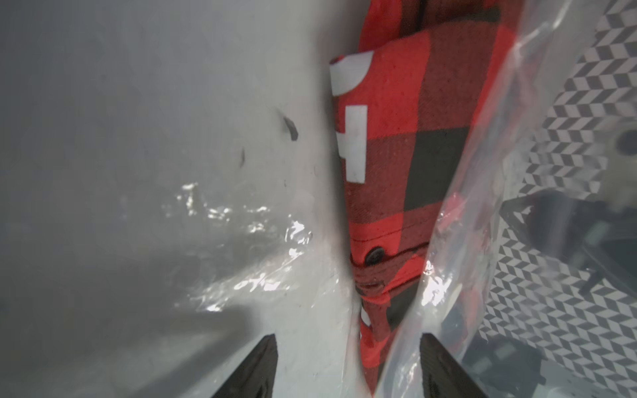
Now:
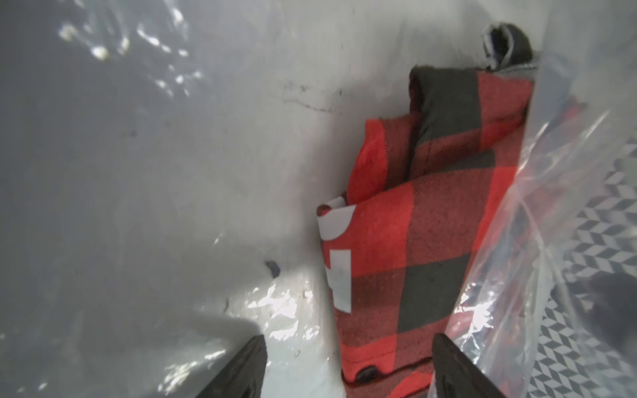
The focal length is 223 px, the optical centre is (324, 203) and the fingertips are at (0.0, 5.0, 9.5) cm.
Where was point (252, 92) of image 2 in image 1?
out of view
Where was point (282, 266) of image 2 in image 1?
[299, 128]
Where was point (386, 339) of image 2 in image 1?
[393, 216]
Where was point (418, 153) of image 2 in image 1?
[430, 3]
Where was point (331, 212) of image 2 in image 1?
[347, 58]
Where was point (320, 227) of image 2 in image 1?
[333, 81]
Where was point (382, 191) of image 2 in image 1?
[399, 37]
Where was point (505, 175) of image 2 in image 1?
[506, 37]
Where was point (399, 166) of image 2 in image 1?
[412, 17]
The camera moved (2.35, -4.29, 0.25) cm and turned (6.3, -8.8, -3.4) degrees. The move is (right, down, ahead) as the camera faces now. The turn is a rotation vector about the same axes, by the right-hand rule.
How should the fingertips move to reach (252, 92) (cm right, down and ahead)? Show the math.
Same point in image 1: out of view, so can't triangulate
Depth by eye ~ 7.5 cm
Right of the camera ~ -2.4 cm
Down from the camera ~ -3.5 cm
From the fingertips = (right, down, depth) - fingertips = (-2.4, -3.5, 7.5) - (0.0, 5.0, 9.5) = (-2.4, -8.5, -2.0) cm
Between the fingers? no
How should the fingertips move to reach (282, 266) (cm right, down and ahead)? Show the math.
Same point in image 1: (299, 128)
Lens distortion: small
With the camera's turn undone = (299, 128) rotated by (-6.3, 8.8, 3.4) degrees = (337, 154)
Disparity in y = 154 - 266 = -112 px
Pixels from centre = 154 - 203 = -49 px
Depth = (focal length * move down - pixels from centre * move ahead) / disparity = (223 * (-4.29) - (-49) * 0.25) / (-112) = (-956.67 - (-12.25)) / (-112) = -944.42 / (-112) = 8.4 cm
Right of the camera ~ -1.6 cm
Down from the camera ~ 2.2 cm
From the fingertips = (right, down, depth) - fingertips = (-1.6, 2.2, 8.4) - (0.0, 5.0, 9.5) = (-1.6, -2.8, -1.1) cm
Between the fingers? no
